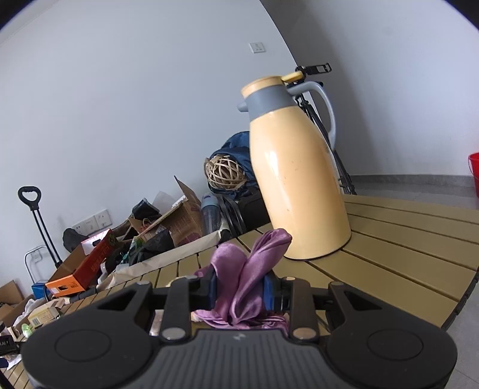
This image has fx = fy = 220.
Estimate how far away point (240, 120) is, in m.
1.168
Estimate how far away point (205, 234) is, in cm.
74.5
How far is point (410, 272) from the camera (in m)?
0.216
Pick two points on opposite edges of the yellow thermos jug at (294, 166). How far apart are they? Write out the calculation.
Actual span ≈ 13.6 cm
Endpoints: (255, 177), (332, 157)
Span in the image = √((332 − 255)² + (177 − 157)²) = 80 px
